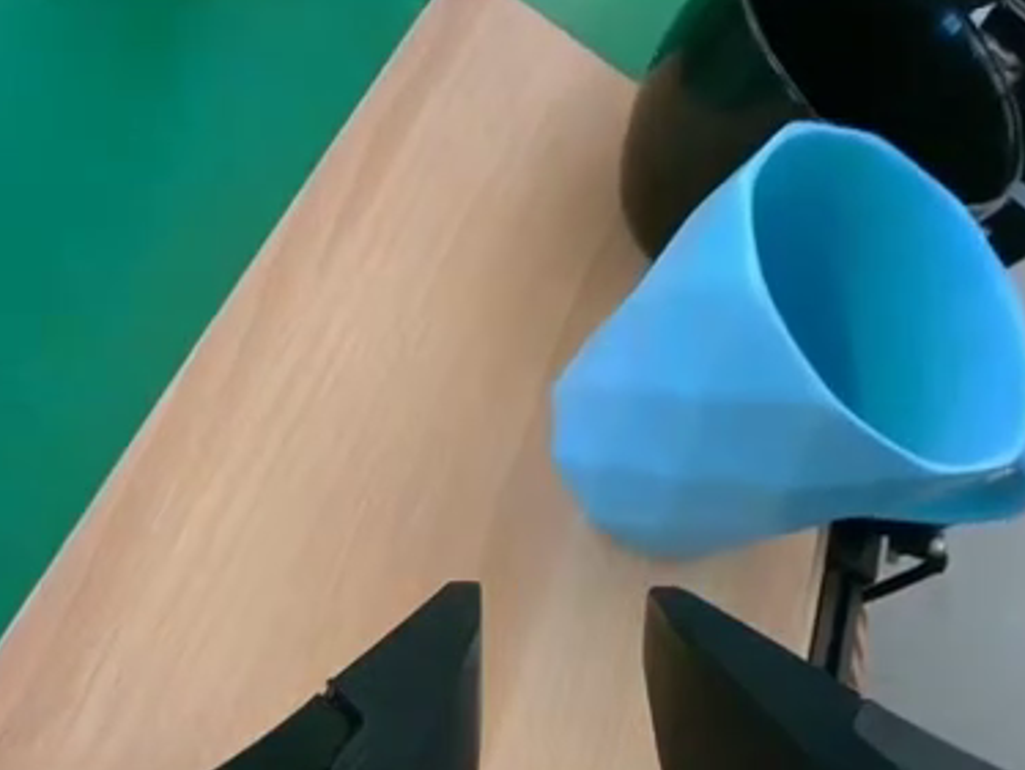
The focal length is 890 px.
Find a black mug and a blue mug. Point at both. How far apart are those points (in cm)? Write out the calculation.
Black mug: at (842, 45), depth ≈ 29.7 cm
Blue mug: at (798, 390), depth ≈ 17.7 cm
Difference in the image plane ≈ 14.0 cm
Depth difference = 29.7 - 17.7 = 12.0 cm
Total distance = sqrt(difference in the image plane^2 + depth difference^2) = sqrt(14.0^2 + 12.0^2) = 18.4 cm
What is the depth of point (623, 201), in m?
0.305
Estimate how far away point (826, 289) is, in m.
0.235
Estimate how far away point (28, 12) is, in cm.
28.5
